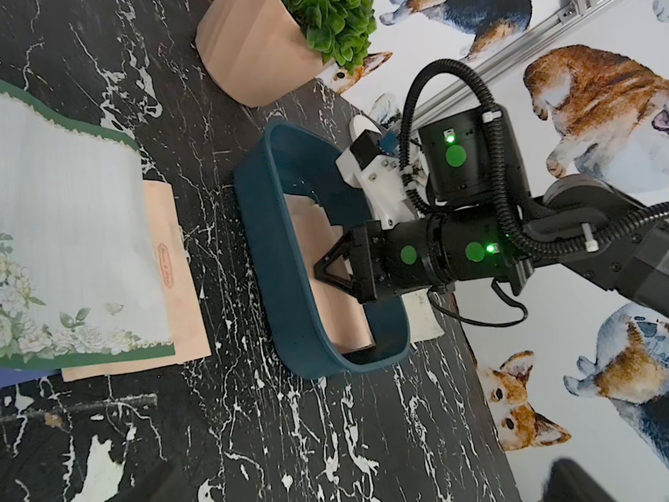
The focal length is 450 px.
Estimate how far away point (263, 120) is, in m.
0.544
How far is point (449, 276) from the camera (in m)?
0.368
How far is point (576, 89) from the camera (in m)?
0.809
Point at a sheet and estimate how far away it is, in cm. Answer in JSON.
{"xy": [60, 300], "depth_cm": 26.0}
